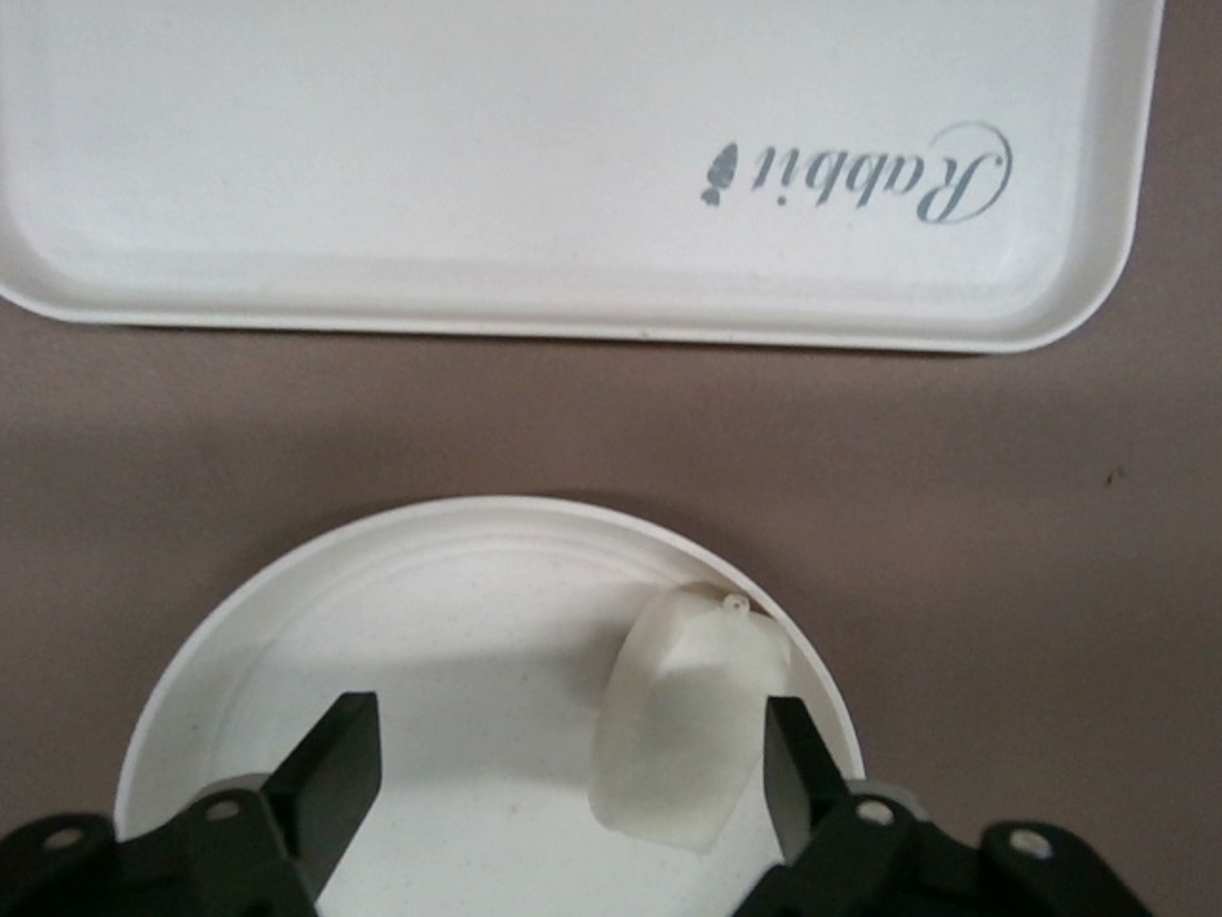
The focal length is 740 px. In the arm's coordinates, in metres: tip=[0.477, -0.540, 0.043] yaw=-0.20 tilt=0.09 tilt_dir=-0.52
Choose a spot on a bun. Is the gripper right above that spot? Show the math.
Bun: pixel (682, 719)
Where the gripper would land: (567, 668)
Gap right in the picture ≈ 0.026 m
Gap up in the picture ≈ 0.003 m
Picture right, in the arm's axes = (cos(yaw), sin(yaw)) = (cos(-0.20), sin(-0.20)) = (0.980, -0.199)
Picture up, in the arm's axes = (-sin(yaw), cos(yaw)) = (0.199, 0.980)
Move = gap right × picture right + gap up × picture up = 0.026 × (0.980, -0.199) + 0.003 × (0.199, 0.980) = (0.026, -0.002) m
New position = tip + move = (0.477, -0.540) + (0.026, -0.002) = (0.503, -0.542) m
Distance to move = √(0.026² + (-0.002)²) = 0.026 m
Lined up (within 0.02 m)? 0.026 ≥ 0.02, so no
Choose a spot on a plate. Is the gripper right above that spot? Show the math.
Plate: pixel (461, 633)
Where the gripper would land: (567, 668)
Gap right in the picture ≈ -0.029 m
Gap up in the picture ≈ 0.012 m
Picture right, in the arm's axes = (cos(yaw), sin(yaw)) = (cos(-0.20), sin(-0.20)) = (0.980, -0.199)
Picture up, in the arm's axes = (-sin(yaw), cos(yaw)) = (0.199, 0.980)
Move = gap right × picture right + gap up × picture up = -0.029 × (0.980, -0.199) + 0.012 × (0.199, 0.980) = (-0.026, 0.018) m
New position = tip + move = (0.477, -0.540) + (-0.026, 0.018) = (0.451, -0.522) m
Distance to move = √((-0.026)² + 0.018²) = 0.032 m
Lined up (within 0.02 m)? 0.032 ≥ 0.02, so no
